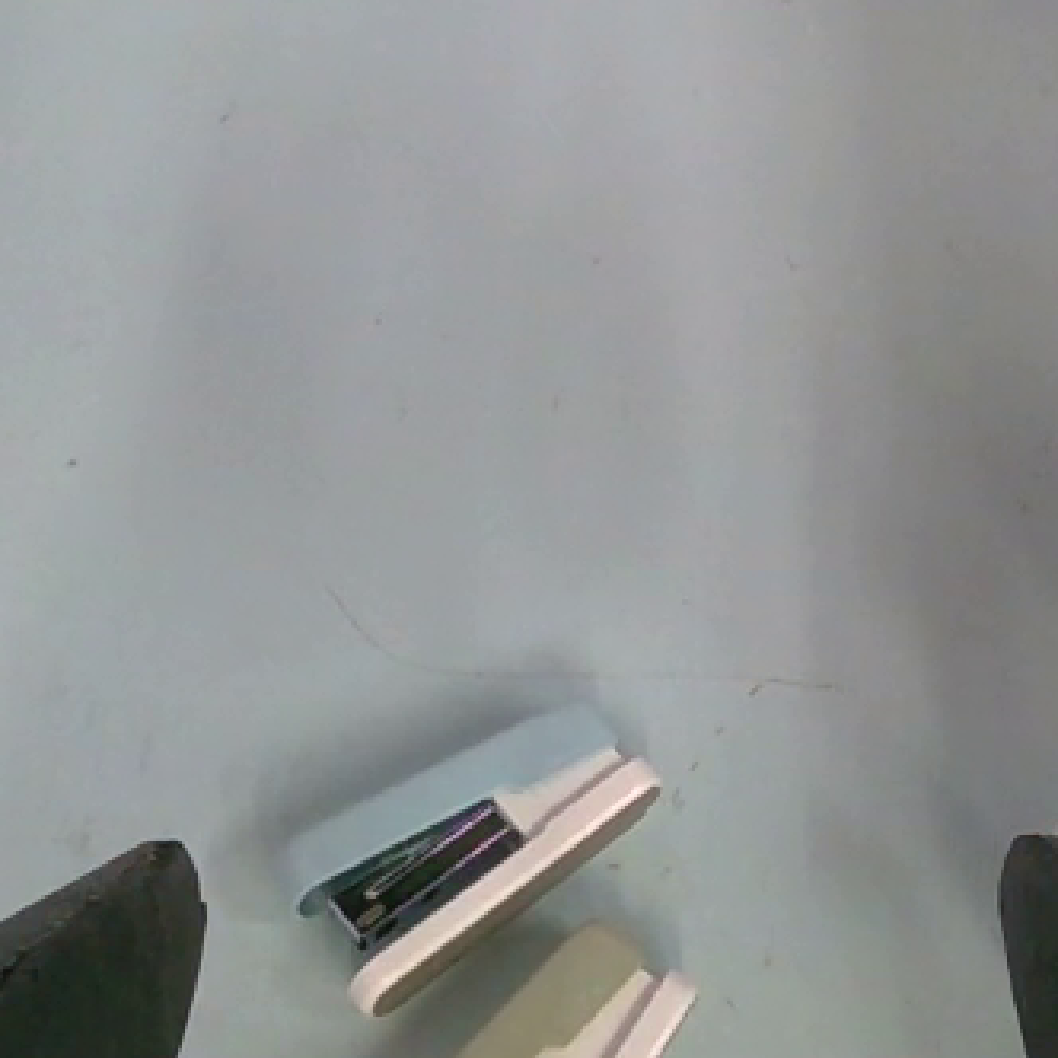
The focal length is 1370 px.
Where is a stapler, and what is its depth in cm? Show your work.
Location: (428, 858)
Endpoints: (339, 927), (620, 756)
Apparent size = sqrt((620 - 339)^2 + (927 - 756)^2) = 329 px
Real size ≈ 9.0 cm
Depth = focal length * real size / apparent size = 1370 * 9.0 / 329 = 37.5 cm
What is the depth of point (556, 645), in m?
0.434
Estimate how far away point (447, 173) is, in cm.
51.7
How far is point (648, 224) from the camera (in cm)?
52.0
